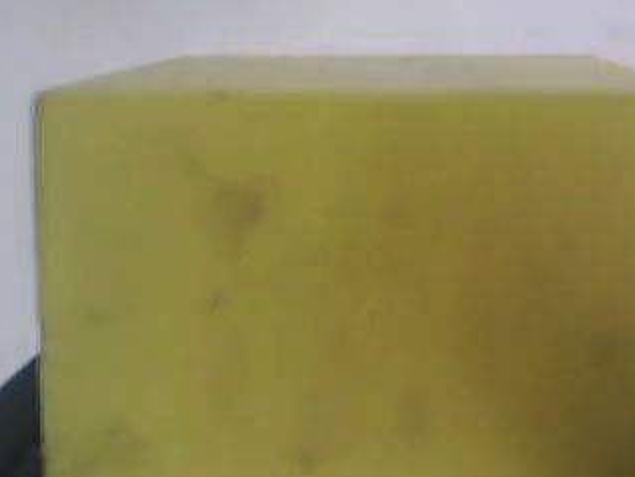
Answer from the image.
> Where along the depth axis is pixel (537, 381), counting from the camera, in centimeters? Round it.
around 8 centimeters
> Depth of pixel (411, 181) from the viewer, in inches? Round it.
around 3 inches
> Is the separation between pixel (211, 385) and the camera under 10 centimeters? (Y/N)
Y
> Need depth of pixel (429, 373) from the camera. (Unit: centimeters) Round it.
around 8 centimeters
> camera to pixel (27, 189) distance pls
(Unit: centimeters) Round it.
around 21 centimeters
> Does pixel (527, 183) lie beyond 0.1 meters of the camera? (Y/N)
N
